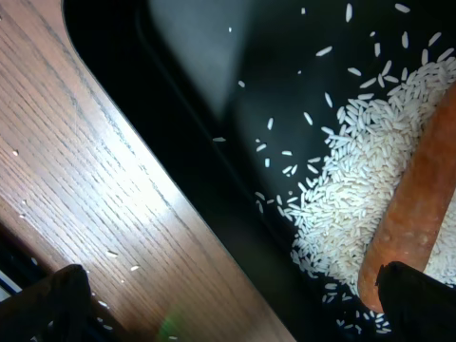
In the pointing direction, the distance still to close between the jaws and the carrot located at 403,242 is 1.9 inches.
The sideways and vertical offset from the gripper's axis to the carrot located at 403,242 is 3.3 inches right and 1.0 inches down.
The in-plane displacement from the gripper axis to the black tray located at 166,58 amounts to 1.2 inches left and 2.2 inches up.
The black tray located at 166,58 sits 4.2 inches from the gripper's fingertips.
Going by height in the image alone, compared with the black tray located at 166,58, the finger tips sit lower.
